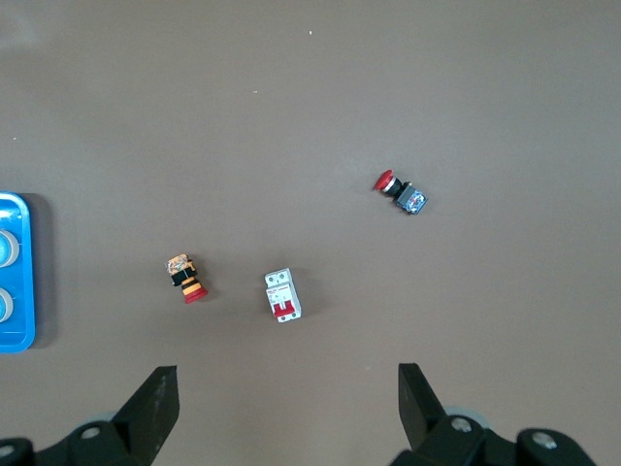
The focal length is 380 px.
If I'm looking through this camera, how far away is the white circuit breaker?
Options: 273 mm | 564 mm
564 mm

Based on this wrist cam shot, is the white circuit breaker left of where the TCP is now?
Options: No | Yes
Yes

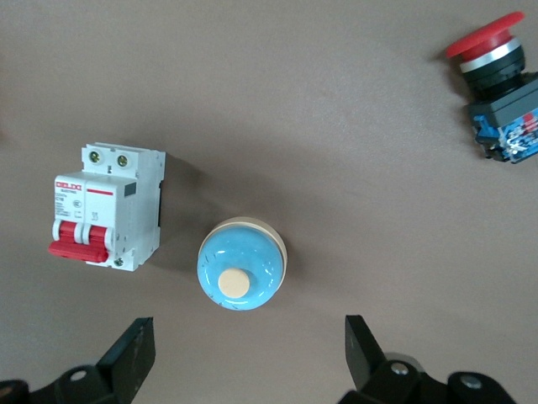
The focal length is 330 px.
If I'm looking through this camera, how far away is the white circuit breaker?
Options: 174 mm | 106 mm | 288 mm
174 mm

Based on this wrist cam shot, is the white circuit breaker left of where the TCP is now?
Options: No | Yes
Yes

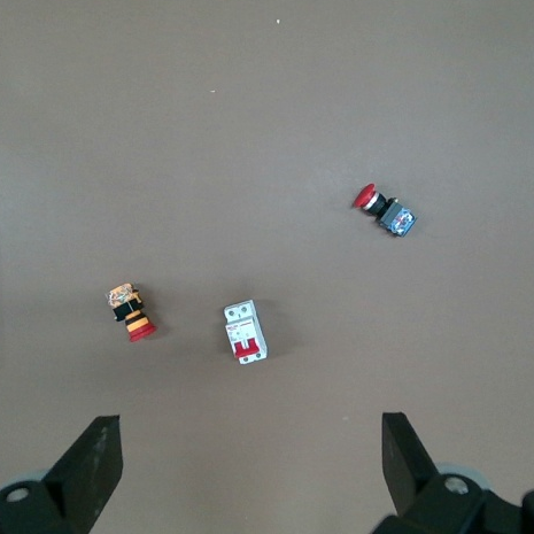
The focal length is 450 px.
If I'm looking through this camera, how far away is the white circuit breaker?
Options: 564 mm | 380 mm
564 mm

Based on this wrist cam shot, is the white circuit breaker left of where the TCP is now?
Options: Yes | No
Yes

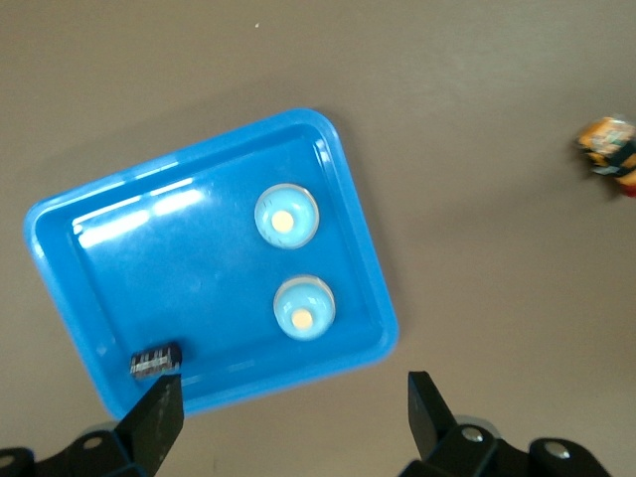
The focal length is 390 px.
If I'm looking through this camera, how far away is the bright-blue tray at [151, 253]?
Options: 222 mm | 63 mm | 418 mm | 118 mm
418 mm

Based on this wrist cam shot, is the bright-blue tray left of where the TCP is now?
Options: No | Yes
Yes

